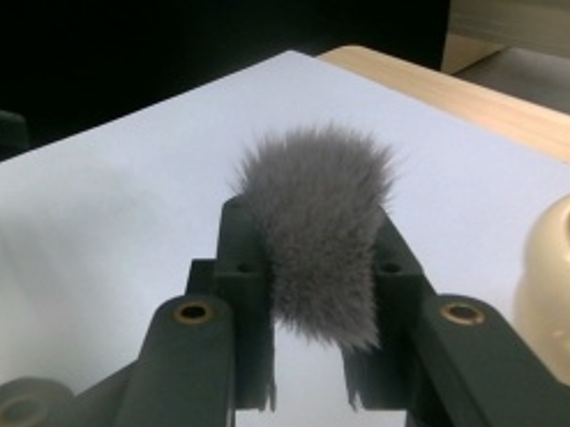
Compare point (548, 197) with point (188, 24): which one is closer to the camera?

point (548, 197)

how much further back is point (105, 100) compared to point (271, 107)
[centimeters]

43.4 cm

Distance from camera: which is greater, point (465, 266) or point (513, 15)?

point (513, 15)

How far would I have to move to get from point (105, 100) to point (188, 24) in a straight line? [centimeters]

23.2 cm

So how far away from us is point (86, 95) in this picture? [centimeters]

96.5 cm

Using depth, how far is point (548, 197) from point (513, 15)? [centimeters]

140.8 cm

